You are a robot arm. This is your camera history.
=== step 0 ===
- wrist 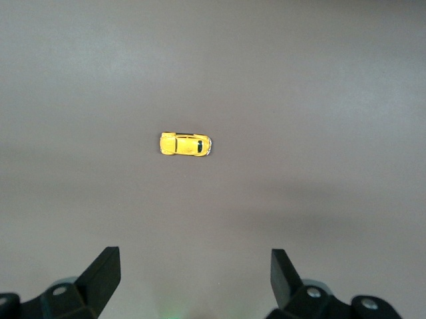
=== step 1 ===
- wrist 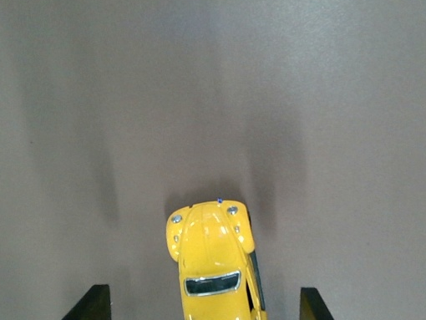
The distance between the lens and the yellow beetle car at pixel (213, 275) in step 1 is 16cm.
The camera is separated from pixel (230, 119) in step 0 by 56cm.
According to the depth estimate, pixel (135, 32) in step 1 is 19cm from the camera.
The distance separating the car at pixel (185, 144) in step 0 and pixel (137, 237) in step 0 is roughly 26cm.
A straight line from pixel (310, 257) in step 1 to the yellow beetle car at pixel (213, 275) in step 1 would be 6cm long.
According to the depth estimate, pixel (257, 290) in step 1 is 18cm from the camera.
